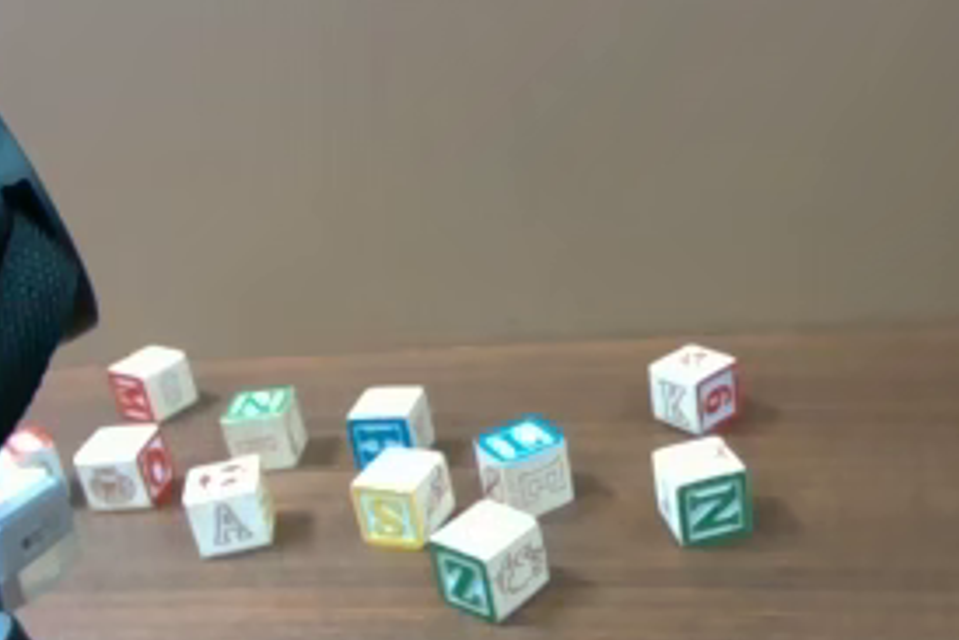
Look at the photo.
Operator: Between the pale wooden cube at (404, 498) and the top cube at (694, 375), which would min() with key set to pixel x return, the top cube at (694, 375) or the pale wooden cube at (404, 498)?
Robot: the pale wooden cube
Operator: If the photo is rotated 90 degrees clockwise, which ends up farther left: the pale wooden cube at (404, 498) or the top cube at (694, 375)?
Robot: the pale wooden cube
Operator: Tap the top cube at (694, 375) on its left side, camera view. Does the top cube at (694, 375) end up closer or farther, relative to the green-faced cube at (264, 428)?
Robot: farther
